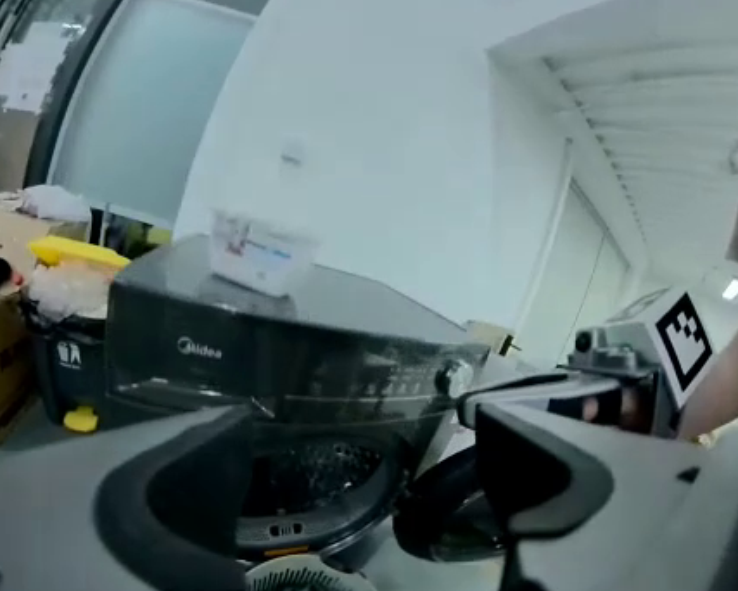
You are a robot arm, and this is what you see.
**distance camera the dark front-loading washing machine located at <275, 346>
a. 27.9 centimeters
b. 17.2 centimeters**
a.

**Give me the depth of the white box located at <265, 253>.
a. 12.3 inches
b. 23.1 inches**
a.

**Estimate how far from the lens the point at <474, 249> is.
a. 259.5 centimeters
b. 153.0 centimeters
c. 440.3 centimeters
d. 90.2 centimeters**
b.

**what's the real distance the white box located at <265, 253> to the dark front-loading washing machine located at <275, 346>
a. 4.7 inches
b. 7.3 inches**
a.

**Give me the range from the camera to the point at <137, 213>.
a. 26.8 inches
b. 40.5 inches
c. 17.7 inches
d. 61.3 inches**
b.

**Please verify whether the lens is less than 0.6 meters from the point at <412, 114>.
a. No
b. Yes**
a.

